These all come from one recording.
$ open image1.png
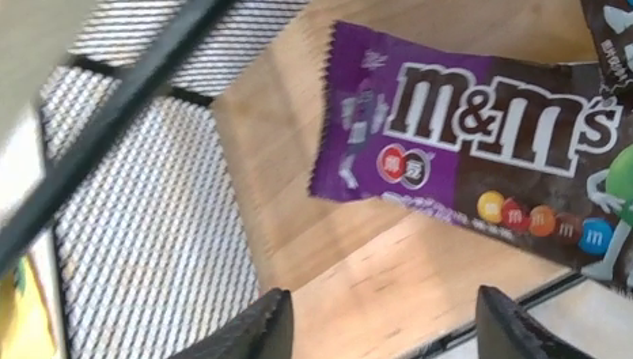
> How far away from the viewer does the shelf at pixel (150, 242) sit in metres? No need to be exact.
0.36
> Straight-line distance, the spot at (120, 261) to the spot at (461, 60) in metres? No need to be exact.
0.28
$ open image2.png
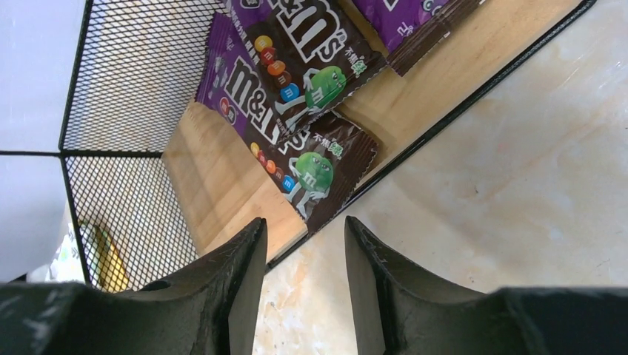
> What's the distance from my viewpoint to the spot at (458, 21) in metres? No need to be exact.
0.12
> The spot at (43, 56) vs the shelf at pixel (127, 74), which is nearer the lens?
shelf at pixel (127, 74)
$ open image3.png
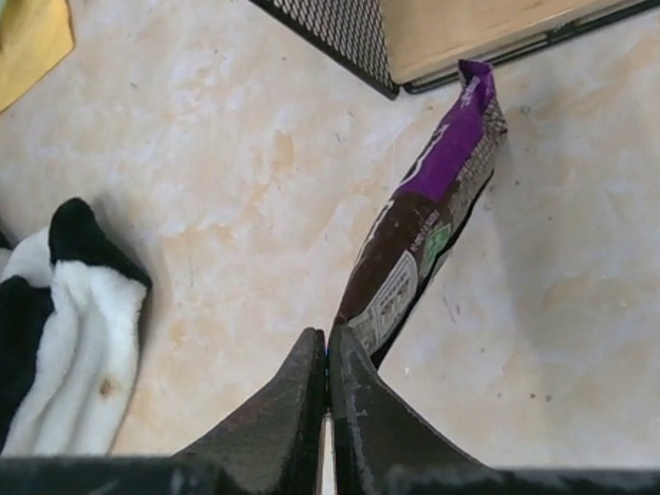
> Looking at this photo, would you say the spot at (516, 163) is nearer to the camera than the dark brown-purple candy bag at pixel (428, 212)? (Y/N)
N.
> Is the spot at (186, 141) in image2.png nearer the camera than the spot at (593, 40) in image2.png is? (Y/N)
N.
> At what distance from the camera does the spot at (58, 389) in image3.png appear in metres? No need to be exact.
0.33
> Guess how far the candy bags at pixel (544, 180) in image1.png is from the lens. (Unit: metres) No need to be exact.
0.16
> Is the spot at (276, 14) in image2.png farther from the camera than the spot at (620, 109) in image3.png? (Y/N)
N.
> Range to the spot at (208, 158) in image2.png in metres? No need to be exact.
0.25
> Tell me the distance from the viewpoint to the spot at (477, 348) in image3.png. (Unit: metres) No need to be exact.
0.24
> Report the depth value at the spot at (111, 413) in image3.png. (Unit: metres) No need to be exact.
0.34
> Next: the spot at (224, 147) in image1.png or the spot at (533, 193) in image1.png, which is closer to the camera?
spot at (533, 193) in image1.png
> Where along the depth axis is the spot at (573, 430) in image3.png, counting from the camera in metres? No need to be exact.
0.22
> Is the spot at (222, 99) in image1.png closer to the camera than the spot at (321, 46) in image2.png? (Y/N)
N.
